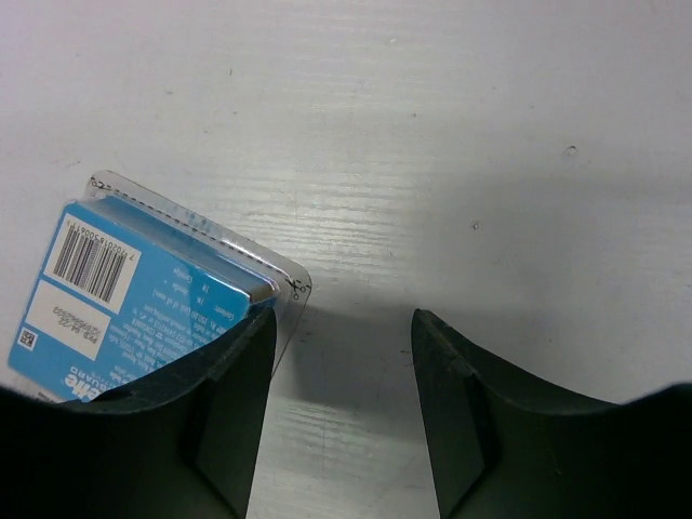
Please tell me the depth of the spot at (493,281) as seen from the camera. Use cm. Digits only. 14.7
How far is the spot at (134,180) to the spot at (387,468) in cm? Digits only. 15.0
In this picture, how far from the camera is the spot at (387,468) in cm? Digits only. 15.7
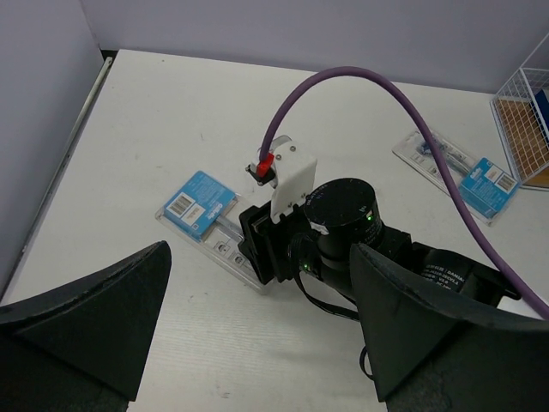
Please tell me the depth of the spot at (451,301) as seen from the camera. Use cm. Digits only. 8.3
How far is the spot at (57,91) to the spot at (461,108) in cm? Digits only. 71.2
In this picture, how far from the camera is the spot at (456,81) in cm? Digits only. 64.5
